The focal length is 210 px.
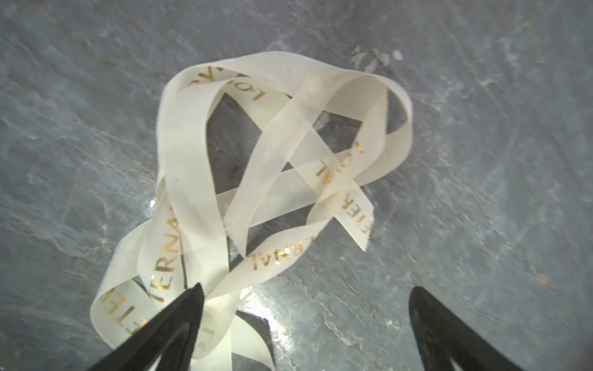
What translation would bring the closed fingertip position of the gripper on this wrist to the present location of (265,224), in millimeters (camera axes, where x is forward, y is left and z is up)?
(43, 21, 25)

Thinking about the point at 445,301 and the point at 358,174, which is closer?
the point at 358,174

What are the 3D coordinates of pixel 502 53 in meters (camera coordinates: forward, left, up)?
(0.159, -0.156, 0.093)

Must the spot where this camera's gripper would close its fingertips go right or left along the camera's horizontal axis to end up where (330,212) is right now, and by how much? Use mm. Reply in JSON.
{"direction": "right", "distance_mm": 21}

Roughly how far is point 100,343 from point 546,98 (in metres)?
0.368

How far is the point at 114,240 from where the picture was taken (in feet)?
0.392

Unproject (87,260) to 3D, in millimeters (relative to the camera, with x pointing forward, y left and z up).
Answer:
(118, 120, -41)

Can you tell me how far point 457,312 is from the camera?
0.188 metres

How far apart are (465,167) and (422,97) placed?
6.6 centimetres

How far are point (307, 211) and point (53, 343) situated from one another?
16.4 cm

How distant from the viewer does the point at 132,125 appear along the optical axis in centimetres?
11.4

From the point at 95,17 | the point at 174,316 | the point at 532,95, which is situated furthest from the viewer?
the point at 532,95

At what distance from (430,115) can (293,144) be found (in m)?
0.104

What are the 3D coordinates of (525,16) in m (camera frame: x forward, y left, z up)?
(0.159, -0.174, 0.120)

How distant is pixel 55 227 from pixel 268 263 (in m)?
0.117

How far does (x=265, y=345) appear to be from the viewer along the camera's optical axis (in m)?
0.149

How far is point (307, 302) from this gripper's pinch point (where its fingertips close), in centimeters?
6.6

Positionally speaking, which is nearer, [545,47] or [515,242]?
[545,47]

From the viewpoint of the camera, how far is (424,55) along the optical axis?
0.476ft

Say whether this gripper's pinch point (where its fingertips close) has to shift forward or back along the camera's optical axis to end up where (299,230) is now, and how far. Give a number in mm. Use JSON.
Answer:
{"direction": "forward", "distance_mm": 32}

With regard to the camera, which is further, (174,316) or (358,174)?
(358,174)

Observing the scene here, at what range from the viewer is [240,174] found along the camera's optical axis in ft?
0.425

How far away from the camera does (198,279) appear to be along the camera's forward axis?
12.6 centimetres

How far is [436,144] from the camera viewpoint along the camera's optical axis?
6.21 inches

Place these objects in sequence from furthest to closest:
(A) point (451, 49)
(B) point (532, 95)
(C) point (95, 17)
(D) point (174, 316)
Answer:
(B) point (532, 95)
(A) point (451, 49)
(C) point (95, 17)
(D) point (174, 316)

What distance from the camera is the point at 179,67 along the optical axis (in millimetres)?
115
